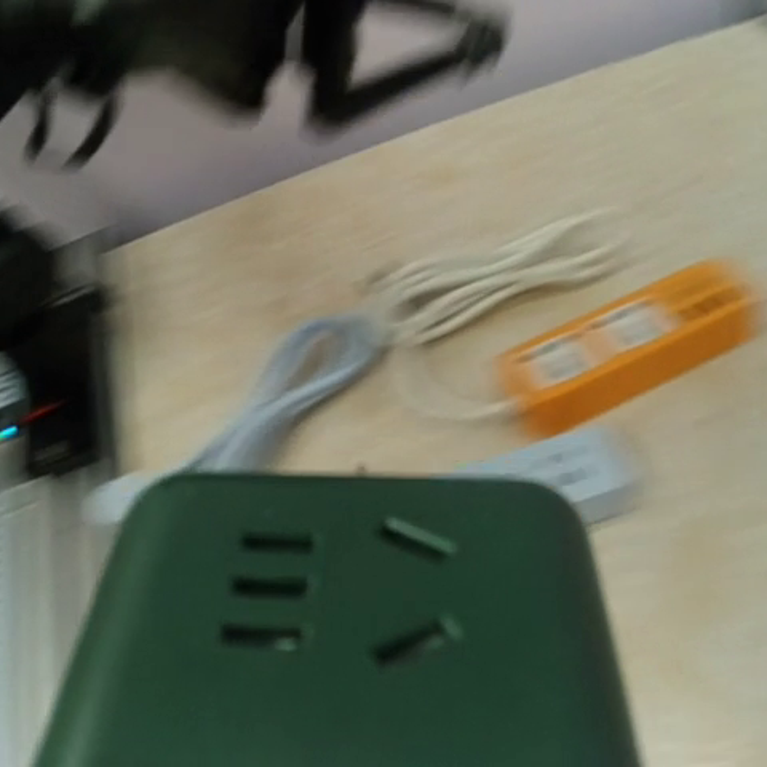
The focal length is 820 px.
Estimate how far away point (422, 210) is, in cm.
65.4
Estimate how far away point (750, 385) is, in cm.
43.8
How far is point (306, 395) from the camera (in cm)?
51.4
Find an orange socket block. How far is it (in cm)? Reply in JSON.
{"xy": [593, 363], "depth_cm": 44.7}
